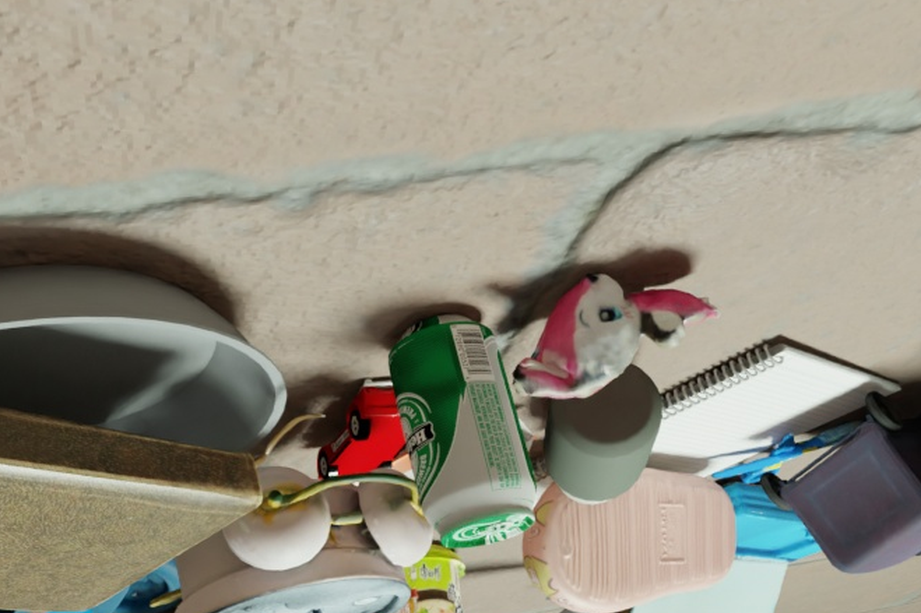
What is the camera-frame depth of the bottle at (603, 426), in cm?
71.2
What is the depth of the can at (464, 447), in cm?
58.6
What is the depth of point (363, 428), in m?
0.664
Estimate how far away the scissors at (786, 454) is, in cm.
89.6
